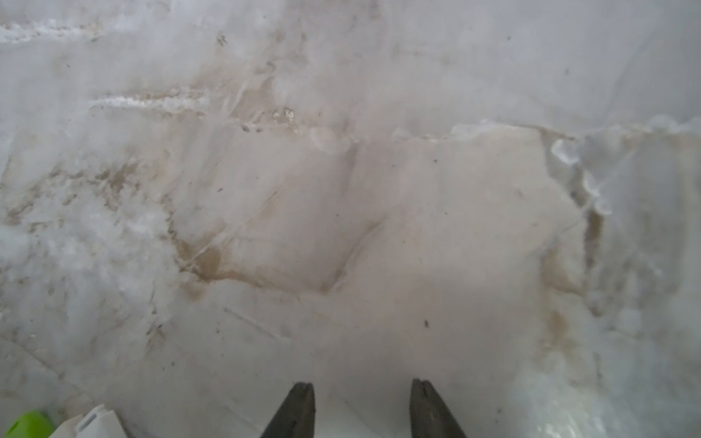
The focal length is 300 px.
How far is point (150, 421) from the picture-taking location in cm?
12.6

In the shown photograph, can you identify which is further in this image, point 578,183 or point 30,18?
point 30,18

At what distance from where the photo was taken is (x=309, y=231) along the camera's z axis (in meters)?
0.112

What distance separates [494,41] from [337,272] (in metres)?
0.090

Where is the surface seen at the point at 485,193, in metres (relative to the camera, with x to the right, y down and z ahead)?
(0.044, -0.008, 0.095)

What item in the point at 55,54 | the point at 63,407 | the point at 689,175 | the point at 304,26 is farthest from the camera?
the point at 55,54

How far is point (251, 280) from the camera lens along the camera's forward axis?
0.385 ft

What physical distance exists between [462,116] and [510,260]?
4.6 centimetres

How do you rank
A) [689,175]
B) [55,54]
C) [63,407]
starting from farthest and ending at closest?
[55,54], [63,407], [689,175]

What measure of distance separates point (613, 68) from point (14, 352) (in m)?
0.272

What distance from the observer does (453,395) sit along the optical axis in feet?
0.304

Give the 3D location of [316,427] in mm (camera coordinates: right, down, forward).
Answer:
(-12, 69, 105)

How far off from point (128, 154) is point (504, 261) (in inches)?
6.37

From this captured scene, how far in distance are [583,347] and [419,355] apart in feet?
0.157

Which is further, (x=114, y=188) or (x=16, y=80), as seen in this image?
(x=16, y=80)

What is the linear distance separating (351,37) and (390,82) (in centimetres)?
2.4

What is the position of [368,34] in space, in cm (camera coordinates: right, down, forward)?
(0.7, -6.3, 11.2)

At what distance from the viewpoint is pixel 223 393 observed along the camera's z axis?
11.7 cm

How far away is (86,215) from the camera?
0.480 feet

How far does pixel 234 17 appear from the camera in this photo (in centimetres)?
13.1

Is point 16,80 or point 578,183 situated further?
point 16,80

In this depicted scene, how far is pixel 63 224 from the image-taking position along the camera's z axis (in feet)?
0.493

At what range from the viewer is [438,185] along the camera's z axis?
10.0cm
